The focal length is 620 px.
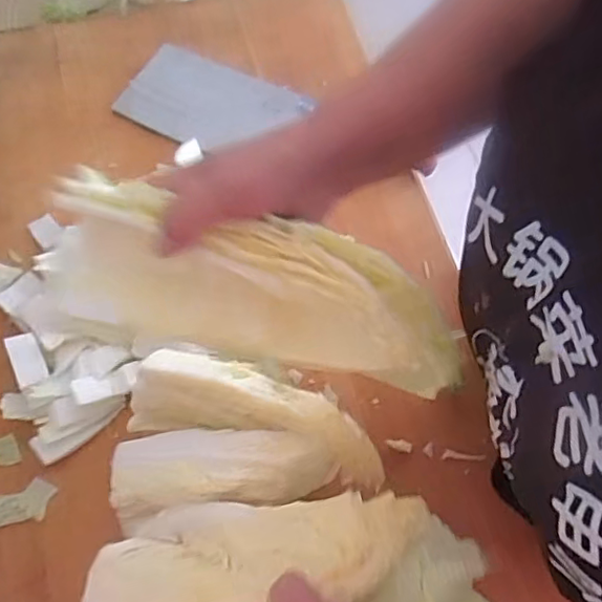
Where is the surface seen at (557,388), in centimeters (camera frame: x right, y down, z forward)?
(10.5, 3.6, 24.8)

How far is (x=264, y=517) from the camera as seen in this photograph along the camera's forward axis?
0.370 meters

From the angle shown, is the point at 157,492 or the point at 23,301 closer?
the point at 157,492

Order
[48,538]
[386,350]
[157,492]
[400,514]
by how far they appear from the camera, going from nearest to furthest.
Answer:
[386,350] → [400,514] → [157,492] → [48,538]

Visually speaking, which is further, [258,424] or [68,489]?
[68,489]

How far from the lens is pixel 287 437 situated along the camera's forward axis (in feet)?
1.355

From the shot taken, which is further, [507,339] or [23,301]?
[23,301]

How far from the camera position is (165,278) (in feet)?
1.160

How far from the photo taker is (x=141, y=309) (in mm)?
352

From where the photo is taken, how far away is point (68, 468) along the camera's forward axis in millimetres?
485

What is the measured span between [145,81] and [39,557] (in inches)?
17.77

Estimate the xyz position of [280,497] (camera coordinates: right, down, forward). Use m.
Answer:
(-0.013, 0.130, 0.410)

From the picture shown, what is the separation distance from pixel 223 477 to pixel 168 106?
1.307 ft

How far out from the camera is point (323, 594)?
12.61 inches

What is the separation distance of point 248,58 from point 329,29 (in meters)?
0.108

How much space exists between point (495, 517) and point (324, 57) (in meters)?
0.505

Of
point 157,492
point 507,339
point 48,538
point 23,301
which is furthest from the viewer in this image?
point 23,301

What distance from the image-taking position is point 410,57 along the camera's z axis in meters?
0.335

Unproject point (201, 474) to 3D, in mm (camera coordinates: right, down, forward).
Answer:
(-63, 111, 399)

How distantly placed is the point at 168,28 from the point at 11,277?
1.067 ft

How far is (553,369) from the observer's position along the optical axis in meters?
0.247

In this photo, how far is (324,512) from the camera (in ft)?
1.177

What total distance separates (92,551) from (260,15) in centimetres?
57.6
